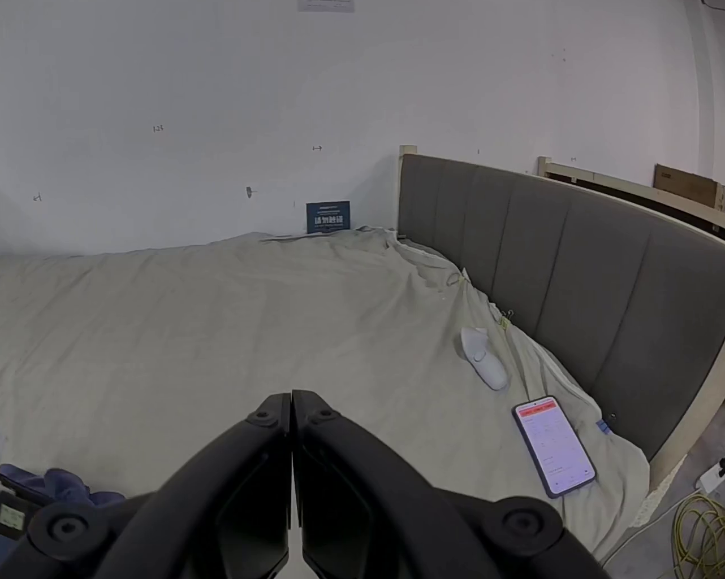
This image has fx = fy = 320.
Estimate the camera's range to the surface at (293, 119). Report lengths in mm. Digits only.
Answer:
1069
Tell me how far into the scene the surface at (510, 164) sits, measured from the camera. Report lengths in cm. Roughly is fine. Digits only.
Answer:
143
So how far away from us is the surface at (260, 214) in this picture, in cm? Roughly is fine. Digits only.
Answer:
119
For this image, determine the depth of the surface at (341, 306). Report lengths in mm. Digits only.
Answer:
711
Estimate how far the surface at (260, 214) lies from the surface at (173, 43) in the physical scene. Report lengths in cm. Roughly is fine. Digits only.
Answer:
77
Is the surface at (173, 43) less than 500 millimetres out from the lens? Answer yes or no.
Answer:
no
